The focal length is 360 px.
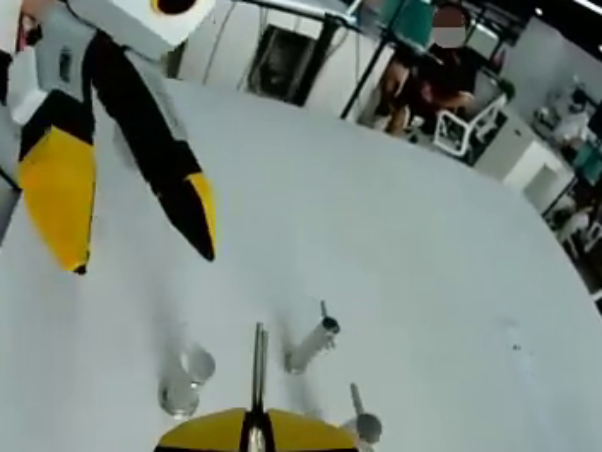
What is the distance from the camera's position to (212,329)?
0.850 ft

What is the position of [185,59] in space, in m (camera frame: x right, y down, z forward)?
(-0.633, -0.989, 1.881)

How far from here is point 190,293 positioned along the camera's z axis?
273 mm

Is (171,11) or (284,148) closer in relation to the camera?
(171,11)

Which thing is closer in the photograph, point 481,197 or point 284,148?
point 284,148

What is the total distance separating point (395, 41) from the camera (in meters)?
1.711

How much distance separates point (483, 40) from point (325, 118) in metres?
5.421

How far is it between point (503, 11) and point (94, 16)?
597.7 cm

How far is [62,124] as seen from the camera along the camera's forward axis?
10.8cm

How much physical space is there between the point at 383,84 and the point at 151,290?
2.312 meters

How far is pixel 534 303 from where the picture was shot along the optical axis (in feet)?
1.753

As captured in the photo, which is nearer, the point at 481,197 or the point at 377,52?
the point at 481,197

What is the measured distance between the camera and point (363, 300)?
1.154ft

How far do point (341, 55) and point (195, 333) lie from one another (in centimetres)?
211.2

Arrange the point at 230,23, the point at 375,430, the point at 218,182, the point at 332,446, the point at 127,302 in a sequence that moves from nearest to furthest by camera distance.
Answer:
the point at 332,446 < the point at 375,430 < the point at 127,302 < the point at 218,182 < the point at 230,23

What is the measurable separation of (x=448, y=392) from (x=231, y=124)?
17.04 inches

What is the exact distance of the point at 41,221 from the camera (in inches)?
3.72

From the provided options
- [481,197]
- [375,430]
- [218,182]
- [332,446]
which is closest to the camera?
[332,446]

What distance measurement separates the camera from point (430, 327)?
1.207 feet

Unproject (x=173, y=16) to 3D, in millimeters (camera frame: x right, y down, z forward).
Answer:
(-63, -116, 164)

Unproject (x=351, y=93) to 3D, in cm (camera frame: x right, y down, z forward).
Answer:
(33.2, -81.6, 213.2)

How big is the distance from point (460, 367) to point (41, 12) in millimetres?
463

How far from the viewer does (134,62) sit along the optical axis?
178 mm
